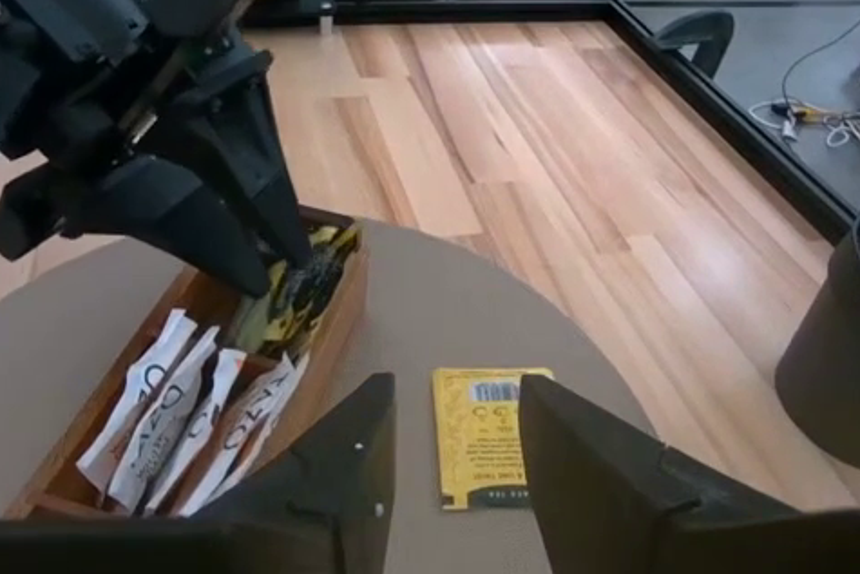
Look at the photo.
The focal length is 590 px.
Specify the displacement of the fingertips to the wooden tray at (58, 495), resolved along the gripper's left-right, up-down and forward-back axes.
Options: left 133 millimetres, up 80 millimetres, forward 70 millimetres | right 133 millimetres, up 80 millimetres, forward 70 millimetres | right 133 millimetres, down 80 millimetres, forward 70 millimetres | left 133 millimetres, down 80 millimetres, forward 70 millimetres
left 133 millimetres, down 80 millimetres, forward 70 millimetres
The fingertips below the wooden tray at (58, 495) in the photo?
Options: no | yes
no
